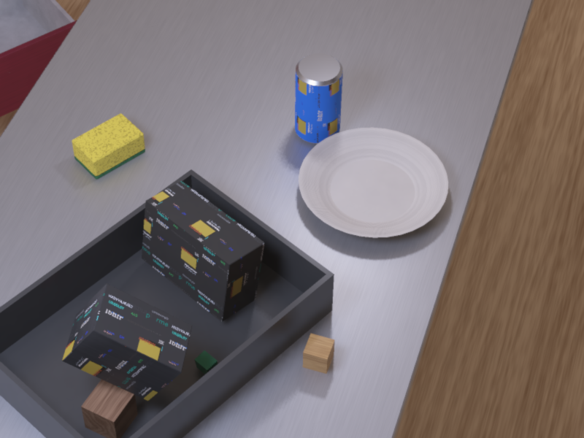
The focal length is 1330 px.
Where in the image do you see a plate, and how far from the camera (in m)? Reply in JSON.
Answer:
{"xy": [373, 182], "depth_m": 1.865}

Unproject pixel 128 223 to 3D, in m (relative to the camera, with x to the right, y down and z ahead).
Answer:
(-0.213, 0.005, 1.725)

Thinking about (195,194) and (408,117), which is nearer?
(195,194)

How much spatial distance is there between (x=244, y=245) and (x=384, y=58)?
52.0 cm

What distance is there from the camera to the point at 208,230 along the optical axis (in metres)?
1.665

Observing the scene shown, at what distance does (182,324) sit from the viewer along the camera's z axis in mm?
1561

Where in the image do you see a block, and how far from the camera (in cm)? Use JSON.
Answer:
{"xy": [205, 362], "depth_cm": 163.8}

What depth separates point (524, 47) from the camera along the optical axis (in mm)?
2997

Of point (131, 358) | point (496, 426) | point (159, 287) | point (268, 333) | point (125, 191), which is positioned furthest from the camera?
point (496, 426)

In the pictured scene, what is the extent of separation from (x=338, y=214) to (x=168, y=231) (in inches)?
10.22

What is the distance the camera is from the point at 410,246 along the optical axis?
1794 millimetres

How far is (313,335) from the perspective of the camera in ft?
5.434

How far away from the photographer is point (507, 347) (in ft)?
8.037

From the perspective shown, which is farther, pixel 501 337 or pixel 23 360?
pixel 501 337

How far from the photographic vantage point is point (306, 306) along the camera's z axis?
5.432 ft

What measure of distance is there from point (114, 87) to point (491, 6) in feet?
2.025

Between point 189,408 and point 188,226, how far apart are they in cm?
23.7

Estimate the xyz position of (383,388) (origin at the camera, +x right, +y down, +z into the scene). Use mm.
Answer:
(113, 210, 1642)

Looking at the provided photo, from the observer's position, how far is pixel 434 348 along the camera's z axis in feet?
8.029
